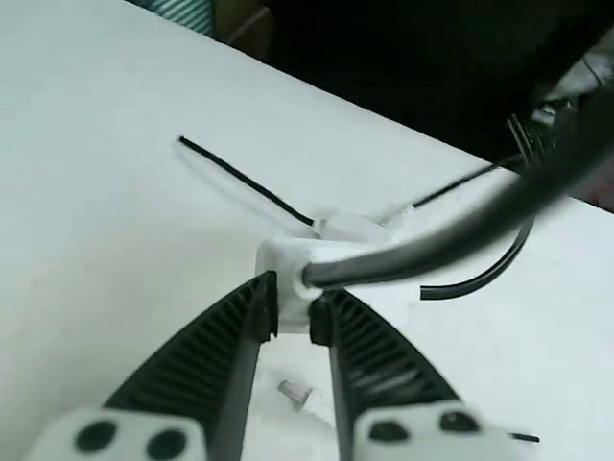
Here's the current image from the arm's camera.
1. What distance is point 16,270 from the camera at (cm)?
~28.5 centimeters
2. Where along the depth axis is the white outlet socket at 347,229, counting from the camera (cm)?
~29.7 centimeters
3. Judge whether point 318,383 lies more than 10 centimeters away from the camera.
yep
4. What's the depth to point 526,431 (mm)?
~262 millimeters
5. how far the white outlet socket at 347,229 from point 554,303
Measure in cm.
~15.8 centimeters
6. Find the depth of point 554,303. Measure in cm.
~31.2 centimeters
